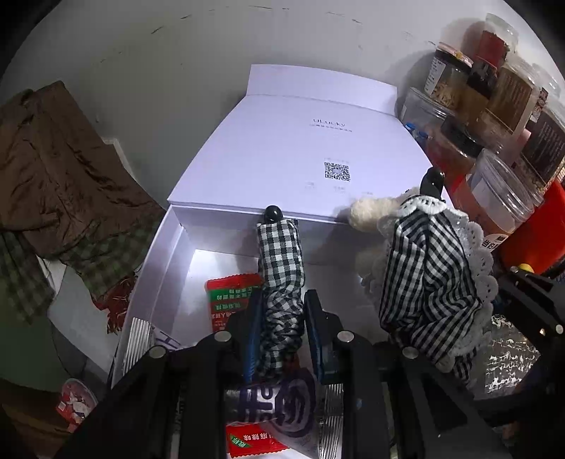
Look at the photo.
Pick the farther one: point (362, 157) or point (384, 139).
point (384, 139)

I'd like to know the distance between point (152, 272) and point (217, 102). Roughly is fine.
36 centimeters

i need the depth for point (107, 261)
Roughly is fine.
41 centimeters

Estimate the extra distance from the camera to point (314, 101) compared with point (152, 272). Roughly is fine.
13 centimeters

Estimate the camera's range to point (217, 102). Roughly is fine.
34 centimeters

